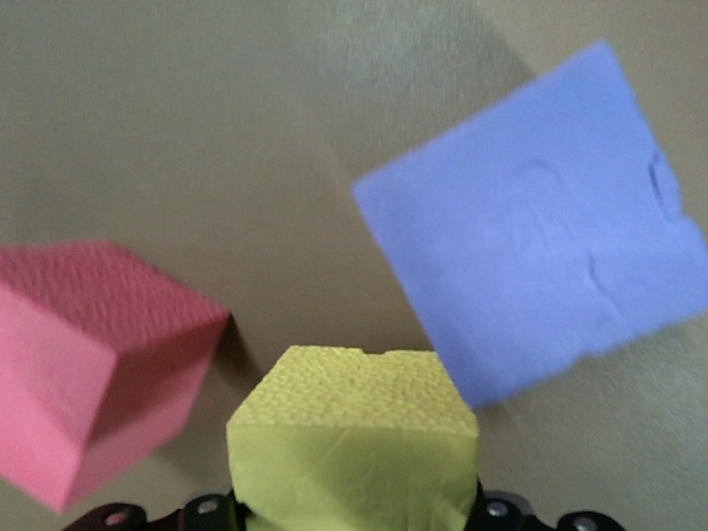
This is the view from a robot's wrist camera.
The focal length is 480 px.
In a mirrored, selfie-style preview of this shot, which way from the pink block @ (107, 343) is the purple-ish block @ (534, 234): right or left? left
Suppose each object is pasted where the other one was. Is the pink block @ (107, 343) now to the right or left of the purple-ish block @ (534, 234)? right
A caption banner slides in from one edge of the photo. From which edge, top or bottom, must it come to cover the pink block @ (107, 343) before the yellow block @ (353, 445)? top
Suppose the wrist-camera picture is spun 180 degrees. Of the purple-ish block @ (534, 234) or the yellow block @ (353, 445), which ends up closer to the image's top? the yellow block
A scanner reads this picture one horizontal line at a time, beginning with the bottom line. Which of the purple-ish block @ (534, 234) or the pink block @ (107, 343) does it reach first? the pink block
